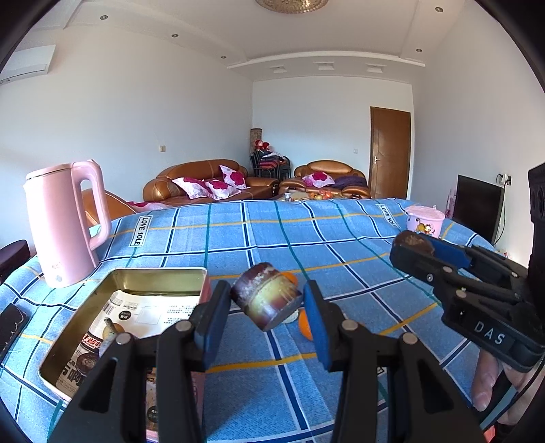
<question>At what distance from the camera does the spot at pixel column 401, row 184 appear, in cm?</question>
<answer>Around 357.7 cm.</answer>
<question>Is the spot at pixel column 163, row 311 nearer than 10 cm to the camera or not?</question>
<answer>No.</answer>
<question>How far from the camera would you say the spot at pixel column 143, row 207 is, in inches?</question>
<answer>Somewhere near 51.6 in.</answer>
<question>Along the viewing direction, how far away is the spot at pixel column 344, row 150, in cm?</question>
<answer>Its depth is about 378.6 cm.</answer>
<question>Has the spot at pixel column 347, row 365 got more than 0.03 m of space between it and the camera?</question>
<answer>Yes.</answer>
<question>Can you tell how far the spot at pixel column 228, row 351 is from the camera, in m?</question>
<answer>About 0.183 m.</answer>
